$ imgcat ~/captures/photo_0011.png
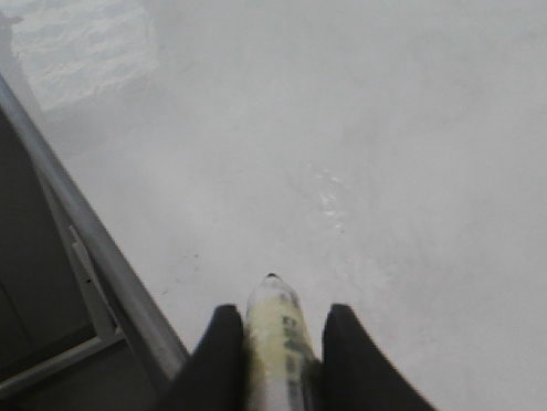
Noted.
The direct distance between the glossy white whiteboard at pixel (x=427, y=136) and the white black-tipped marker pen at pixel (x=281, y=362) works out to 7.2 inches.
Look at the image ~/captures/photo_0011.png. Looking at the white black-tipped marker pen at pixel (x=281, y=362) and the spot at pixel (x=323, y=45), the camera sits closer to the white black-tipped marker pen at pixel (x=281, y=362).
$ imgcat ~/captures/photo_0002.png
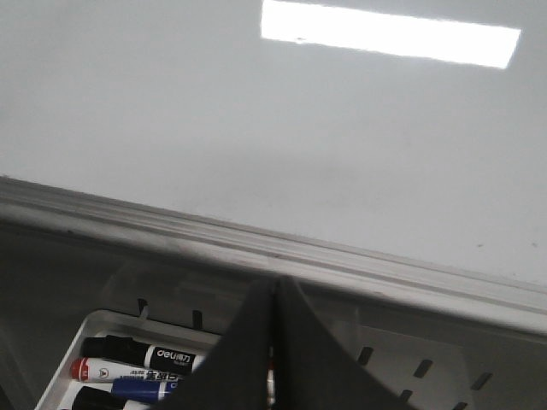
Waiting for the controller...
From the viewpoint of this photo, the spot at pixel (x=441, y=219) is 7.7 inches away.
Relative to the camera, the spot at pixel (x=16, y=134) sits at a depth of 8.1 inches.
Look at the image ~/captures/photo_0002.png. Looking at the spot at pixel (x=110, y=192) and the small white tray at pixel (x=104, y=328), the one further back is the small white tray at pixel (x=104, y=328).
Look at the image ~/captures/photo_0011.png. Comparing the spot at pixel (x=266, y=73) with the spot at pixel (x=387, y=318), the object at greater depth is the spot at pixel (x=266, y=73).
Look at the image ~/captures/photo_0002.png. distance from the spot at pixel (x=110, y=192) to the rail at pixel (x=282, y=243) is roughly 3.4 inches
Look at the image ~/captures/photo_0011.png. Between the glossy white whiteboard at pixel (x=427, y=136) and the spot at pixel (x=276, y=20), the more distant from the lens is the spot at pixel (x=276, y=20).
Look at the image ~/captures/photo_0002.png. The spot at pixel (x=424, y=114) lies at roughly 7.8 inches from the camera.
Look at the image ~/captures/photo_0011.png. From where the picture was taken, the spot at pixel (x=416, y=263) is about 9.4 inches away.
